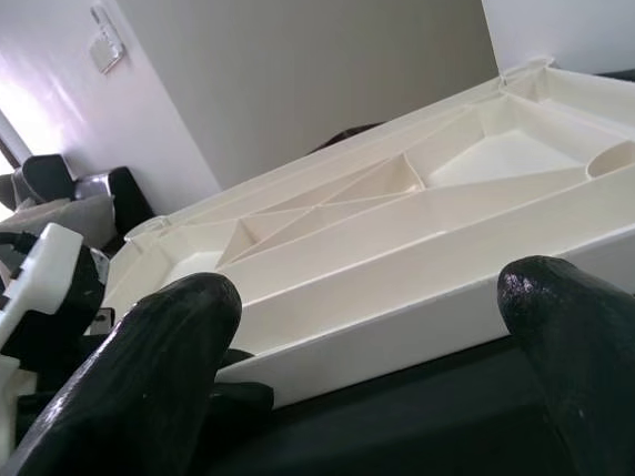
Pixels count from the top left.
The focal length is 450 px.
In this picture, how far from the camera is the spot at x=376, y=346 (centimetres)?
17.9 cm
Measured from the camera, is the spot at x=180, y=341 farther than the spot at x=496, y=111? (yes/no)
no
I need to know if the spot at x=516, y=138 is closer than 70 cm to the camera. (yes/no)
yes
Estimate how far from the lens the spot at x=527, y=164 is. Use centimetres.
30.6 cm
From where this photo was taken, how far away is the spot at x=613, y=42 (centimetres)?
38.5 cm
